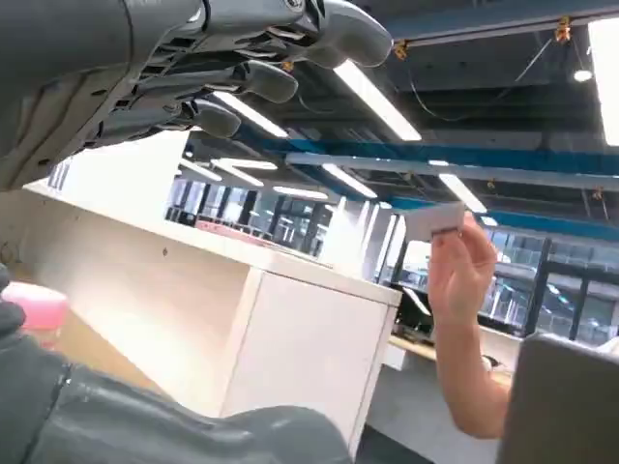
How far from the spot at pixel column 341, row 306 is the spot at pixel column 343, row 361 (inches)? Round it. 2 inches
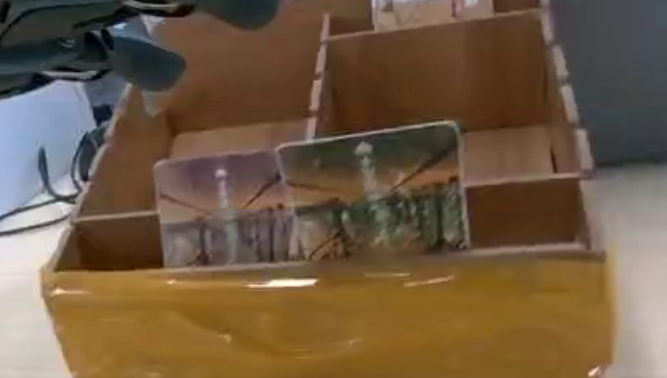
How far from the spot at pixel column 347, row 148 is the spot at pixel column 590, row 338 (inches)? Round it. 4 inches
